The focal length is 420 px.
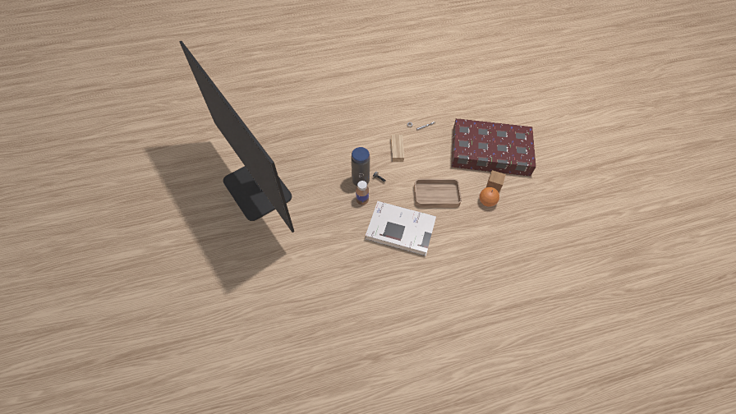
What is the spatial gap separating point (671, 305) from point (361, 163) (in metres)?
1.022

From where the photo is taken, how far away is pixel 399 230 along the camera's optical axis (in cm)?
133.4

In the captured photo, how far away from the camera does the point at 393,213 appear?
1366 mm

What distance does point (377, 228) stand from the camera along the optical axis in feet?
4.384

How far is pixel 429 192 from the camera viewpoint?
1439 millimetres

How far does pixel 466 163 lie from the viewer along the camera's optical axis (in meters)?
1.474

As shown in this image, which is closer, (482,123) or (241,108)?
(482,123)

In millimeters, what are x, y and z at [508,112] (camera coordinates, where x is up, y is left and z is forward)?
(376, -555, 1650)

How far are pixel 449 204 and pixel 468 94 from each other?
56.0 cm

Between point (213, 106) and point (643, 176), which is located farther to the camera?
point (643, 176)

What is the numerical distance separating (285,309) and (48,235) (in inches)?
32.39

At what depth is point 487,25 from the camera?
6.382ft

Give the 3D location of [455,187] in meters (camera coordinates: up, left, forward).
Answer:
(0.067, -0.305, 1.451)

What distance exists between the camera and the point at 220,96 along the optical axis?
3.536ft

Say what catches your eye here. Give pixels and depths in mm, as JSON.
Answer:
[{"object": "tray", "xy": [437, 193], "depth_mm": 1438}, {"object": "monitor", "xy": [247, 154], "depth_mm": 1188}, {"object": "block", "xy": [397, 148], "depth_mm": 1517}, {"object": "cube", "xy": [496, 180], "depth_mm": 1414}]

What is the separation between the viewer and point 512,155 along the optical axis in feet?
4.792

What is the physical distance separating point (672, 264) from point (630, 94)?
2.513ft
